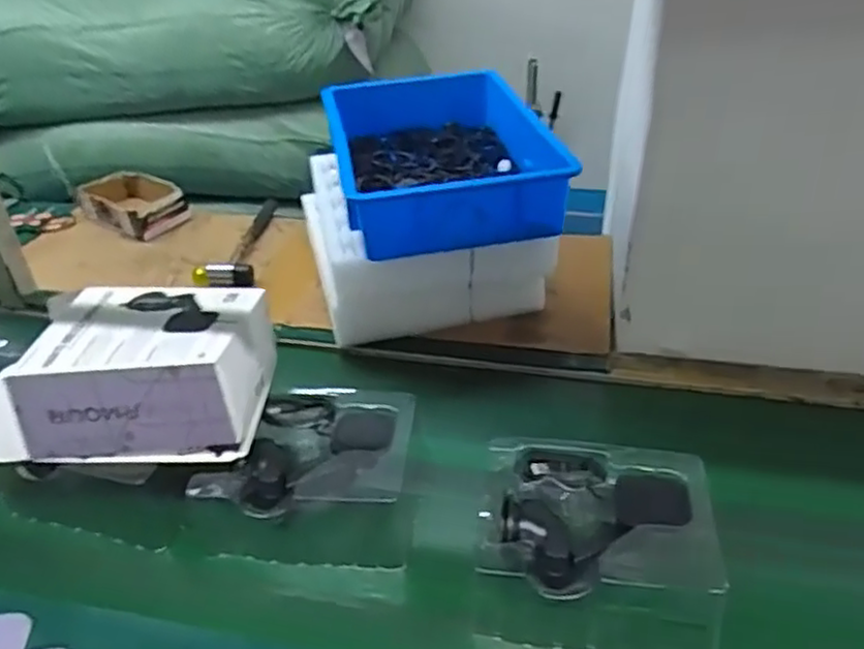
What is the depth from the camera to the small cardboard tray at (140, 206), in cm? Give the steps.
Opposite edges: (79, 186), (186, 221)
Actual size parallel to the image plane ≈ 19.8 cm
Size in pixels = √((186 − 79)² + (221 − 186)²) = 113 px
Focal length ≈ 710 px
Depth = focal length × actual size ÷ size in pixels = 710 × 19.8 ÷ 113 = 124.4 cm
